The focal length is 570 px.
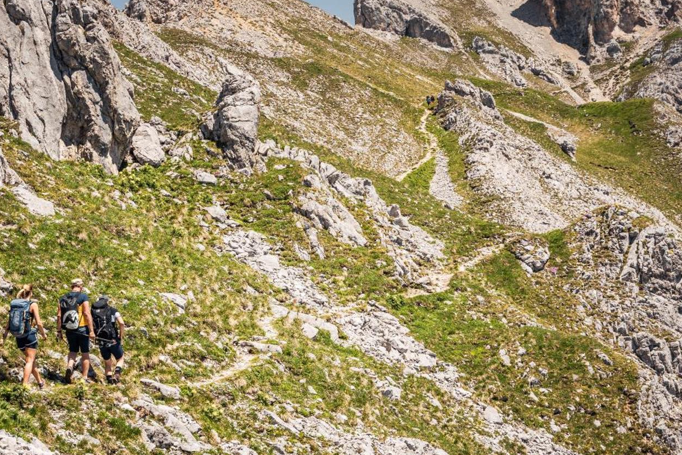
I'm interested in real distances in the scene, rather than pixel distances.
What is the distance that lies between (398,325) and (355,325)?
2.87 meters

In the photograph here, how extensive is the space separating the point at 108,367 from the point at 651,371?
29.0 m

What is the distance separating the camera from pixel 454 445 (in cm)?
2310

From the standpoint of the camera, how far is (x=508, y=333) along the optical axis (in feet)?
107

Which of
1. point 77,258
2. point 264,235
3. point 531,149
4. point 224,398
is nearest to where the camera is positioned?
point 224,398

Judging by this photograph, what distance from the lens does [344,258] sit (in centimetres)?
3431

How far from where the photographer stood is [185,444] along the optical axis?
15318 millimetres

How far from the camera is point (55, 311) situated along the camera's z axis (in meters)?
18.6

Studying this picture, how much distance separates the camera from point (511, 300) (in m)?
38.0

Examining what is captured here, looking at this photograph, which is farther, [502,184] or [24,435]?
[502,184]

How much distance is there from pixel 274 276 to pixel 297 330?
5374mm

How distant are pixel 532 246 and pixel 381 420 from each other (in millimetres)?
26607

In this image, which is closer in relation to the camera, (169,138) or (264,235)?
(264,235)

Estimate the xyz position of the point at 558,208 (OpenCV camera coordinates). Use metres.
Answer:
(21.35, -1.85, 55.77)

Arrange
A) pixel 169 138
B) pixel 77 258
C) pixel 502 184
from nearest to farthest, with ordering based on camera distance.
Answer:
pixel 77 258 → pixel 169 138 → pixel 502 184

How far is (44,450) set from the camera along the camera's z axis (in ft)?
38.6

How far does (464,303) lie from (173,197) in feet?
61.8

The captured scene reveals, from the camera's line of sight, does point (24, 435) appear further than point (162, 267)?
No

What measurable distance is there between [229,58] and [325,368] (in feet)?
195

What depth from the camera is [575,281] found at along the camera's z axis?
41445 millimetres

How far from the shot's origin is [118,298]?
2108 centimetres

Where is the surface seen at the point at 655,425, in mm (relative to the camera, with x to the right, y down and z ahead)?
(16029, 10050, 29125)

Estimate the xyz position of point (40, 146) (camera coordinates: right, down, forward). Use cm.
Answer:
(-1608, -435, 3007)
